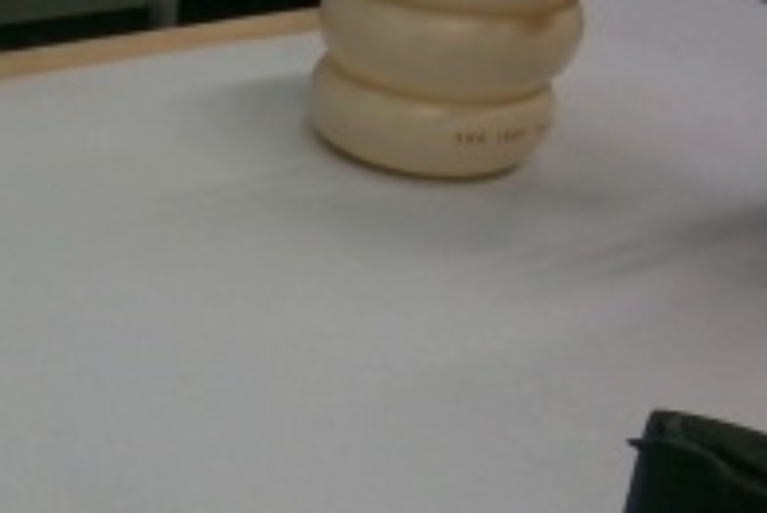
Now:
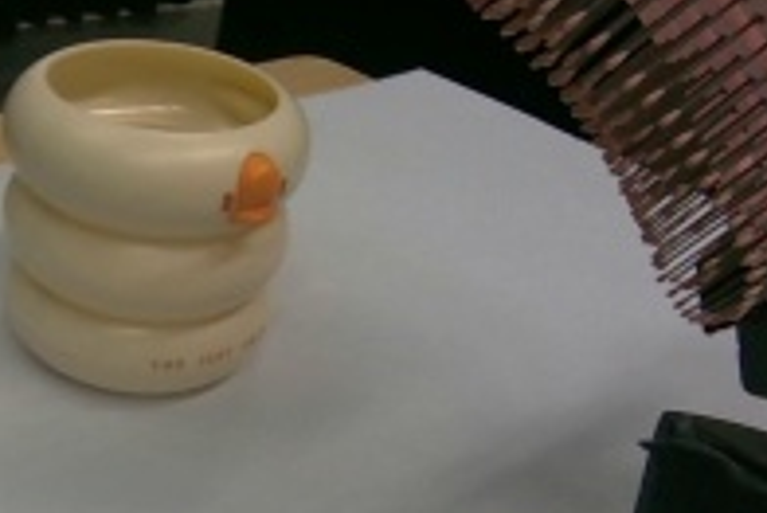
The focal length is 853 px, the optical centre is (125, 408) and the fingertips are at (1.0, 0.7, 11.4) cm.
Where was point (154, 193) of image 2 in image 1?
out of view
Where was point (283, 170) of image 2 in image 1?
out of view
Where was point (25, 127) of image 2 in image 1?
out of view
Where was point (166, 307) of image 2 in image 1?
[474, 81]
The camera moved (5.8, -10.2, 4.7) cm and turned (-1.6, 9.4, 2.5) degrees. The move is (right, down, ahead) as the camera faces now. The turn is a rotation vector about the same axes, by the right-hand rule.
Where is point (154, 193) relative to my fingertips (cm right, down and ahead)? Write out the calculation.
In image 1: out of view, so can't triangulate
Depth ≈ 25.2 cm
Right of the camera = (x − centre x) × depth ÷ focal length = (154 − 125) × 25.2 ÷ 853 = 0.9 cm
Down from the camera = (y − centre y) × depth ÷ focal length = (193 − 408) × 25.2 ÷ 853 = -6.4 cm
Offset = (right, down, depth) − fingertips = (0.9, -6.4, 25.2) − (1.0, 0.7, 11.4) = (-0.1, -7.1, 13.8) cm
If I closed now, would that point be between the fingertips? no
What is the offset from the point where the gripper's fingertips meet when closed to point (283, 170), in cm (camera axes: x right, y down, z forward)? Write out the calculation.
In image 1: out of view, so can't triangulate
Depth ≈ 26.3 cm
Right of the camera = (x − centre x) × depth ÷ focal length = (283 − 125) × 26.3 ÷ 853 = 4.9 cm
Down from the camera = (y − centre y) × depth ÷ focal length = (170 − 408) × 26.3 ÷ 853 = -7.3 cm
Offset = (right, down, depth) − fingertips = (4.9, -7.3, 26.3) − (1.0, 0.7, 11.4) = (3.9, -8.0, 14.9) cm
If I closed now, would that point be between the fingertips? no
